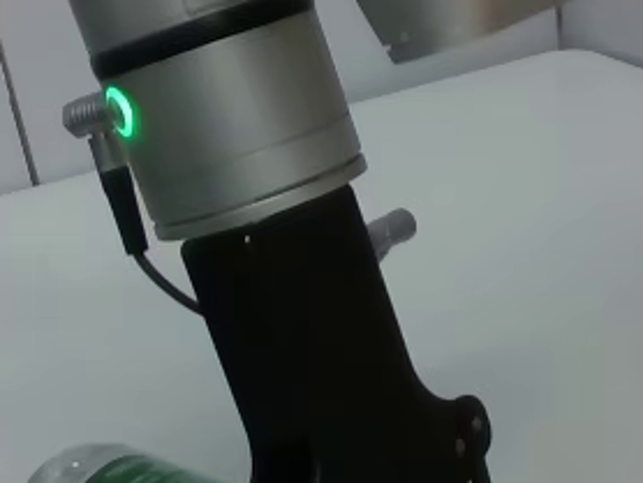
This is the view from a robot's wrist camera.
Q: Looking at this photo, what's the depth of the surface at (371, 86)?
1. 3.289 metres 2. 1.013 metres 3. 1.825 metres 4. 5.924 metres
A: 2.
Q: Looking at this photo, what's the depth of the surface at (614, 317)?
1. 0.628 metres 2. 0.376 metres
A: 1.
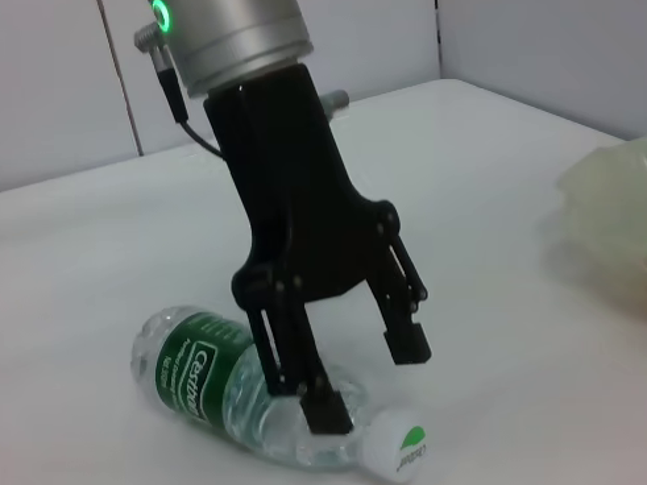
Q: Looking at this photo, what's the depth of the surface at (600, 0)?
1. 0.743 metres 2. 0.465 metres
A: 1.
Q: Looking at this photo, what's the depth of the surface at (228, 442)?
1. 0.291 metres 2. 0.191 metres 3. 0.444 metres
A: 3.
